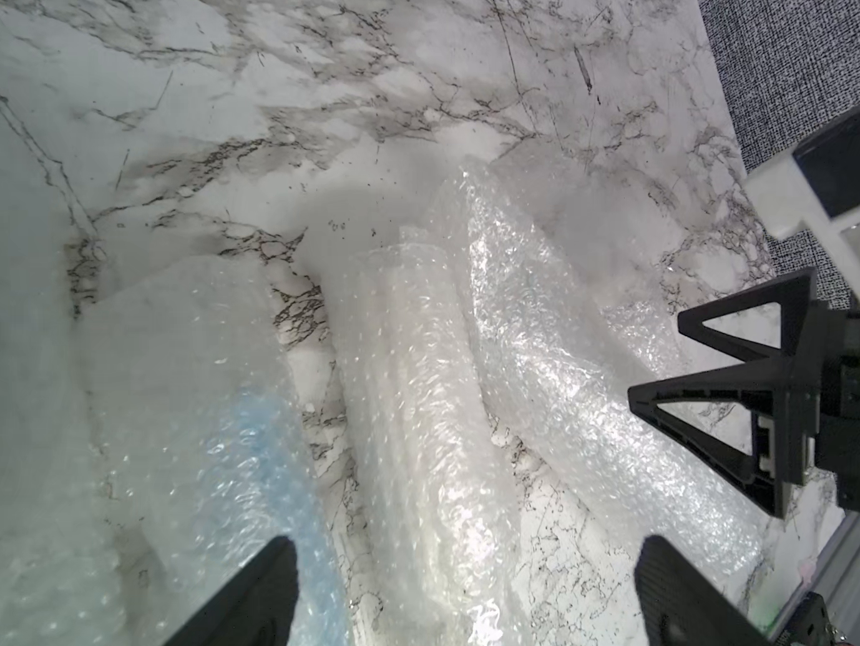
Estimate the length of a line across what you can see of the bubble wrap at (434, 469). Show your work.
Real span ≈ 7.1 cm
Opposite edges: (361, 485), (502, 456)
Span in pixels = √((502 - 361)² + (485 - 456)²) = 144 px
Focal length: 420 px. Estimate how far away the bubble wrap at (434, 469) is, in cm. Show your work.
Depth = focal length × real span / span in pixels = 420 × 7.1 / 144 = 20.7 cm
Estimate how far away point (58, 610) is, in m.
0.12
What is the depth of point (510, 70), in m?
0.35
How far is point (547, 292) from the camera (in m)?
0.24
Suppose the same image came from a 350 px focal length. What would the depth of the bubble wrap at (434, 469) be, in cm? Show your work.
Depth = focal length × real span / span in pixels = 350 × 7.1 / 144 = 17.3 cm
